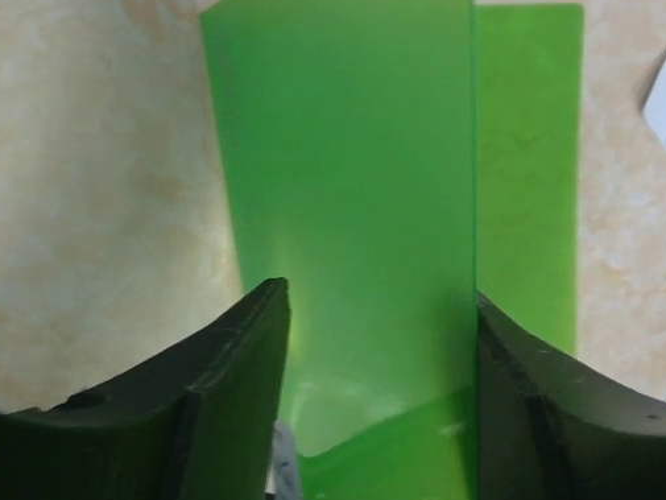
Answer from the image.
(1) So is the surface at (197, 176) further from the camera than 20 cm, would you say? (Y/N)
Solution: Y
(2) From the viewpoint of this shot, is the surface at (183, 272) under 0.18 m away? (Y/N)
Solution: N
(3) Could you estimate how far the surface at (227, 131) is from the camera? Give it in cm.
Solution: The surface at (227, 131) sits about 32.4 cm away.
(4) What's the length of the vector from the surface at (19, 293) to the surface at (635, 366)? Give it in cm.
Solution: About 48.0 cm.
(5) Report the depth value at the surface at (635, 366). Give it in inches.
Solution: 19.5 in, roughly.
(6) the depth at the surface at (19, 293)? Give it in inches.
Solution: It's roughly 12.8 in from the lens.
